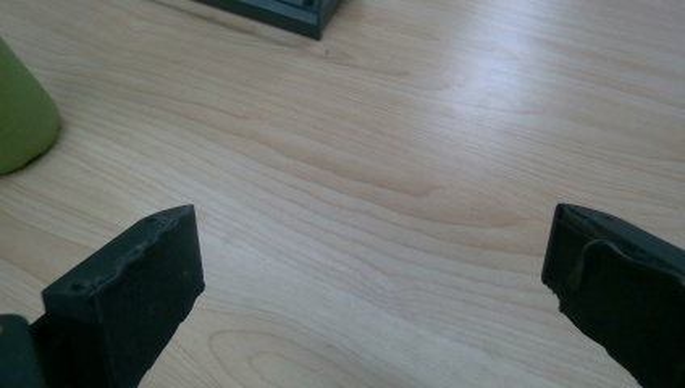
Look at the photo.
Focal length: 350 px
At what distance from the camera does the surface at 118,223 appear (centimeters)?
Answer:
Roughly 19.3 centimeters.
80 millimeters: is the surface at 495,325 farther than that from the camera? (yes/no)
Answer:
Yes.
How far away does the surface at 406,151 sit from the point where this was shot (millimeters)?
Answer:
Roughly 231 millimeters.
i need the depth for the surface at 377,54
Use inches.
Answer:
Roughly 11.3 inches.
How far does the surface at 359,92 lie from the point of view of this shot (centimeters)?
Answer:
Roughly 26.0 centimeters.
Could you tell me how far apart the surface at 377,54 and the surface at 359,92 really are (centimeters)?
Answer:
Roughly 5.1 centimeters.
